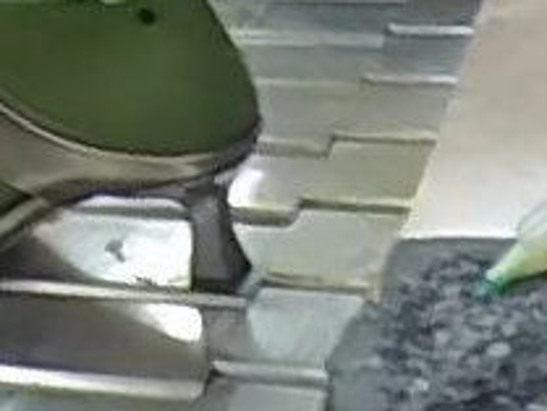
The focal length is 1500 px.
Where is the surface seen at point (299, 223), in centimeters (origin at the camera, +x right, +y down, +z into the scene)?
(1.2, 0.8, 65.8)

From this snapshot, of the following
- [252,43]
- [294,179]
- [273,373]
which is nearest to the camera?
[273,373]

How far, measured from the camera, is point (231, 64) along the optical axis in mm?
572

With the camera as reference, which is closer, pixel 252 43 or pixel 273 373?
pixel 273 373

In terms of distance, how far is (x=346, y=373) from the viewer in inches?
16.15

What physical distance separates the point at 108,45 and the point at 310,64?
0.26 metres

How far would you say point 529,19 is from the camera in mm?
690

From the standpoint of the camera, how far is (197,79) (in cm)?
56.5

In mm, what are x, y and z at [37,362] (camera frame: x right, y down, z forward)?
(-91, 61, 590)

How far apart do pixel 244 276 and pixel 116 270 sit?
6.0 cm

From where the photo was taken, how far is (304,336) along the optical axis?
59.4 centimetres

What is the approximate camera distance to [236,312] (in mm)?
615

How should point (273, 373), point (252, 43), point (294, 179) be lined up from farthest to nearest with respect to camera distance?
point (252, 43) → point (294, 179) → point (273, 373)

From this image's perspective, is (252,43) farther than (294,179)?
Yes

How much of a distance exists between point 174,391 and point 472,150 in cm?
15.0

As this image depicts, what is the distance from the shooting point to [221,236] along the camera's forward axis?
0.61 m

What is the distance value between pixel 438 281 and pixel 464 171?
136mm

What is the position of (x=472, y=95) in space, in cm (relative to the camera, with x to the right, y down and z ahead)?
(8.5, -4.7, 63.7)

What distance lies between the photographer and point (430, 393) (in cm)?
40.5

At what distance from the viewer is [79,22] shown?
1.857ft

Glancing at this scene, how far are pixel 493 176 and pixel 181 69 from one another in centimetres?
12.6

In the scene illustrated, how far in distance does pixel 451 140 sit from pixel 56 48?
0.16m
